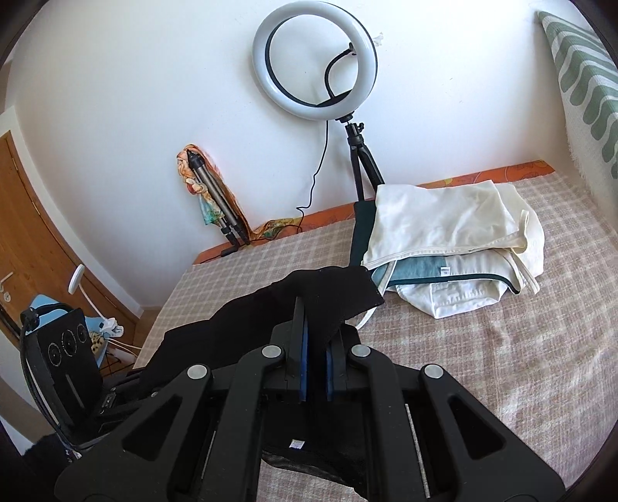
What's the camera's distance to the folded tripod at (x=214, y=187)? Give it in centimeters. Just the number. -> 58.1
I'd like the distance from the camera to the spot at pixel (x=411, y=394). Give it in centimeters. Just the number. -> 5.9
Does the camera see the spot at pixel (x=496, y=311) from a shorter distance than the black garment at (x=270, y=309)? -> no
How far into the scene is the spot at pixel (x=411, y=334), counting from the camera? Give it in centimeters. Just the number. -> 27.1
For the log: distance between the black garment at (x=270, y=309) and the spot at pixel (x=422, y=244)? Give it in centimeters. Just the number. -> 23.7
